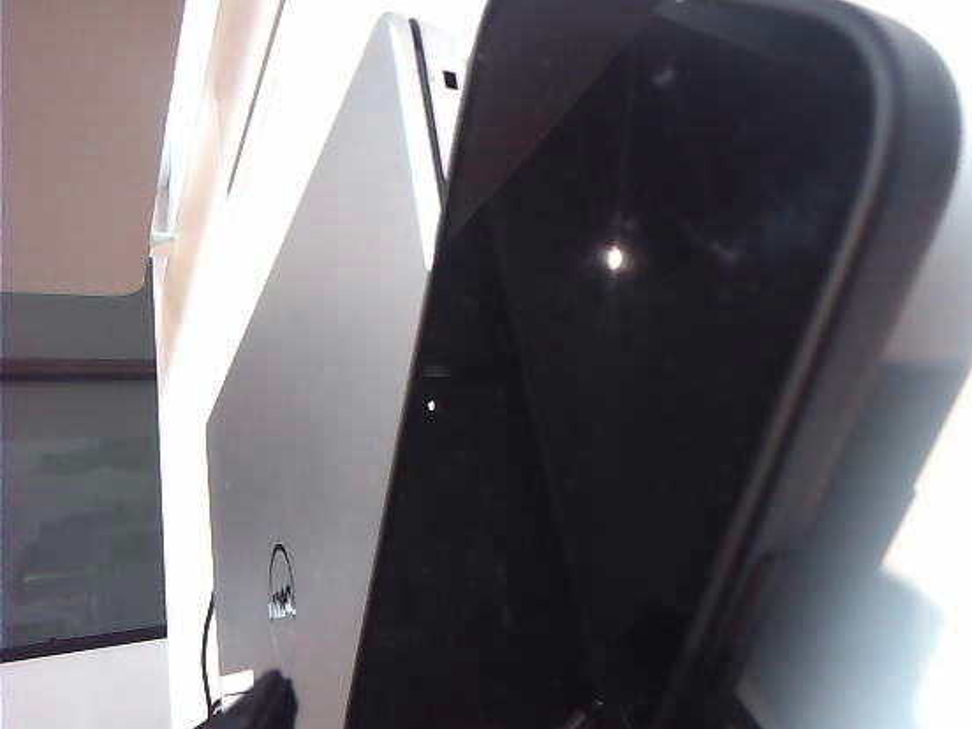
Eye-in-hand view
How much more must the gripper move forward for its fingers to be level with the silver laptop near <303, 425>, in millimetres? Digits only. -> 141
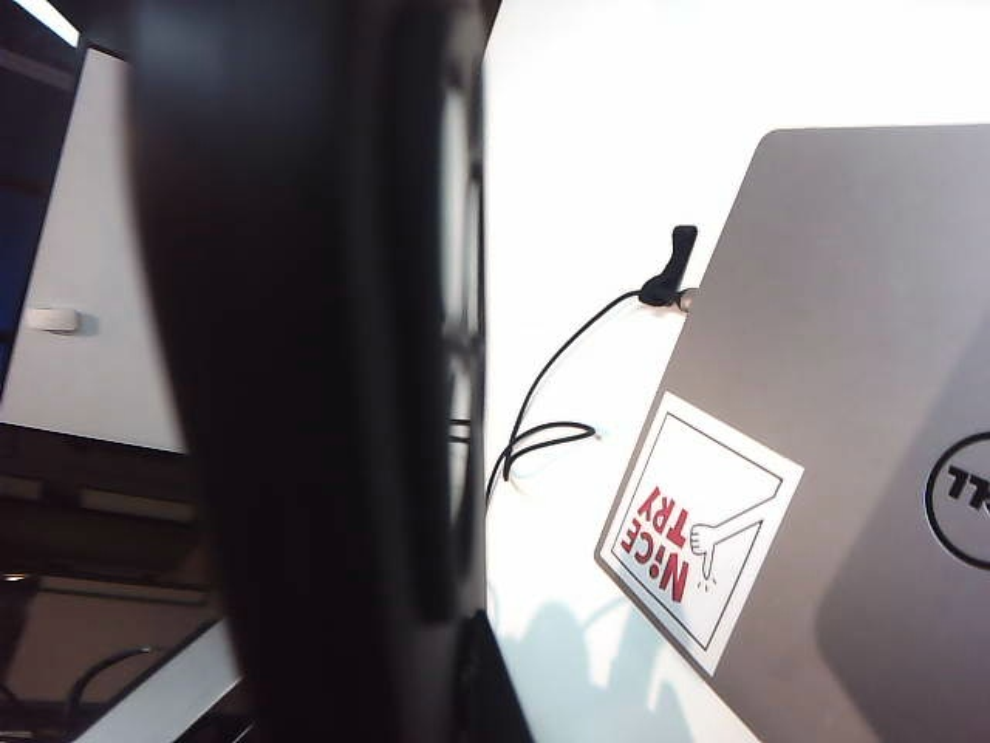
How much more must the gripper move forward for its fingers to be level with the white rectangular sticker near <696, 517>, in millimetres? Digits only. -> 168
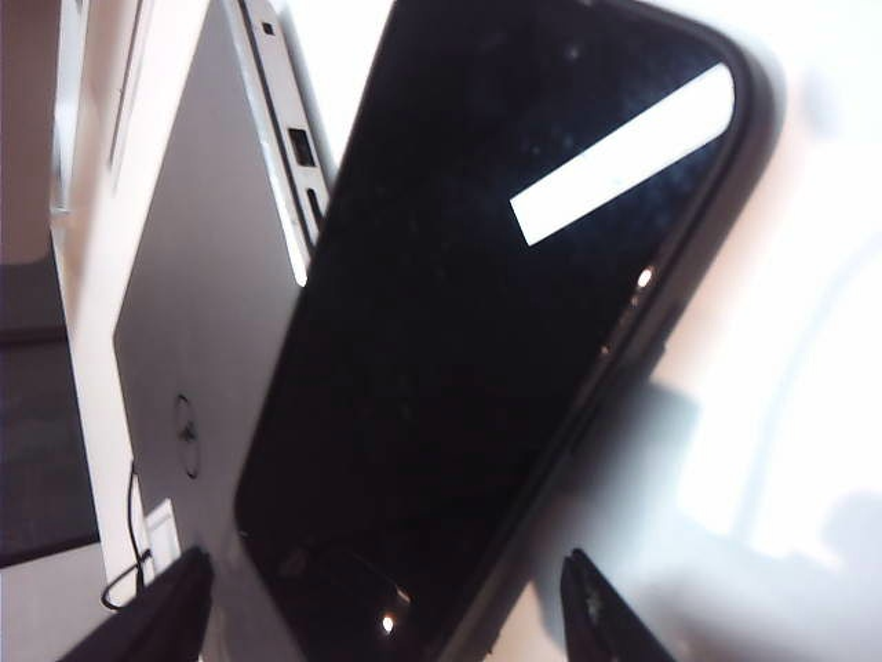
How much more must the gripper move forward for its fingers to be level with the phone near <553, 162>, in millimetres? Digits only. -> 41
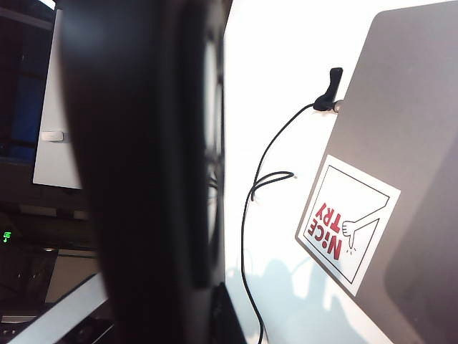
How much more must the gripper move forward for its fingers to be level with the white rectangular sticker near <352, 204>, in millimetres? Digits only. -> 160
